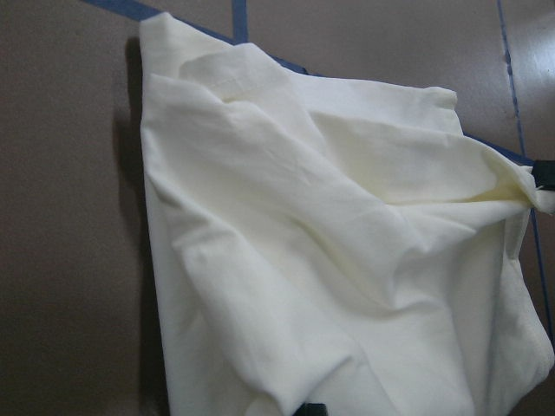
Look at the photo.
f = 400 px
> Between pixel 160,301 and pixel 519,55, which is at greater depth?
Pixel 519,55
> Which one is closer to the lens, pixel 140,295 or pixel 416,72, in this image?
Pixel 140,295
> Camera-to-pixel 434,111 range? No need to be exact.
0.32 m
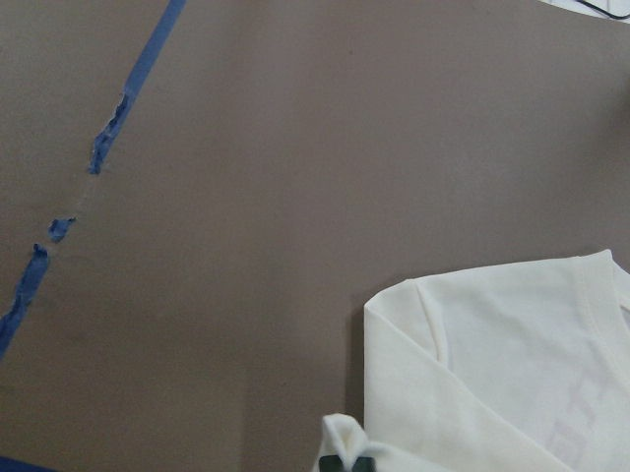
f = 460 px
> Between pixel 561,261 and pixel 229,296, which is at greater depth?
Pixel 561,261
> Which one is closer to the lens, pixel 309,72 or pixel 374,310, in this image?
Pixel 374,310
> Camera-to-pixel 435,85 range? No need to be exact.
0.32 m
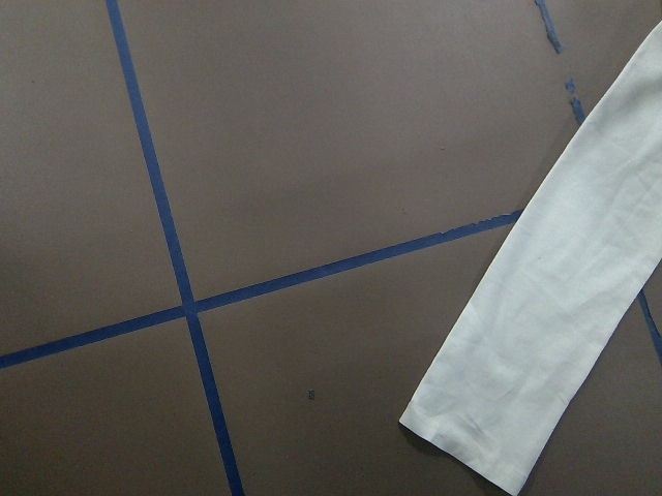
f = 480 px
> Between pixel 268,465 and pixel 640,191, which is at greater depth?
Pixel 640,191
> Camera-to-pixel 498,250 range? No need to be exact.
0.44 m
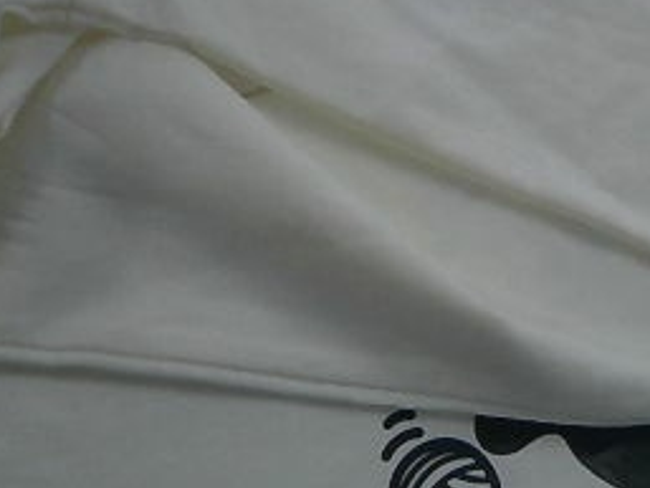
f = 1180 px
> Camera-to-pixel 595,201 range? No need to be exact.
0.33 m
